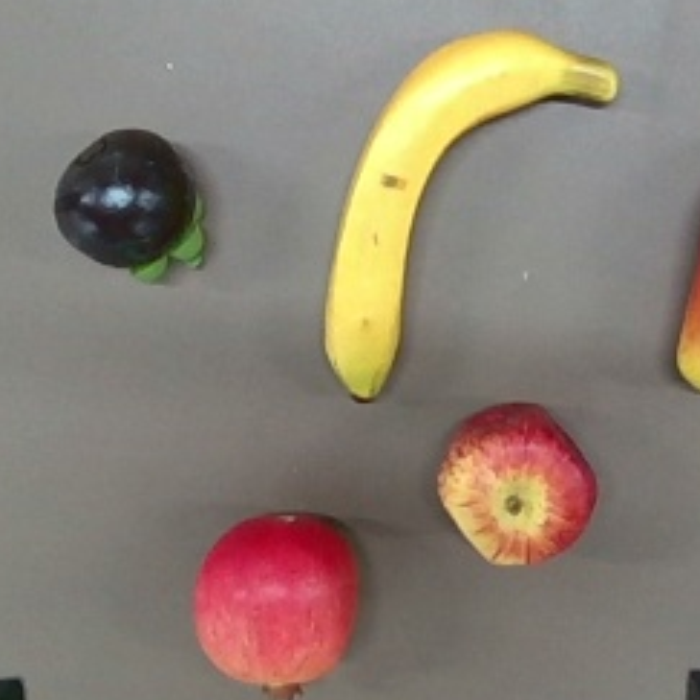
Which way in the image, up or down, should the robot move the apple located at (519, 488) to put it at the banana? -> up
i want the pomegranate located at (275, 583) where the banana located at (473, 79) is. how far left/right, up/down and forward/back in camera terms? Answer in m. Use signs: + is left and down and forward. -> -0.087, -0.220, -0.010
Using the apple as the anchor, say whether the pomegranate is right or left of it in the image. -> left
